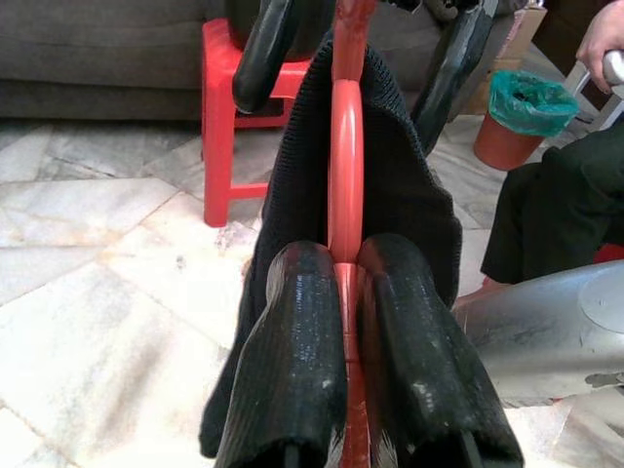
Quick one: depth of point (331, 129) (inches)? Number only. 4.1
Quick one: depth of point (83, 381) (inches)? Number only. 28.8
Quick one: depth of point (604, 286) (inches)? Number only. 10.0
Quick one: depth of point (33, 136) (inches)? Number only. 44.0
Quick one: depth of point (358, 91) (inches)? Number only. 4.1
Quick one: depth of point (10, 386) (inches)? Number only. 27.9
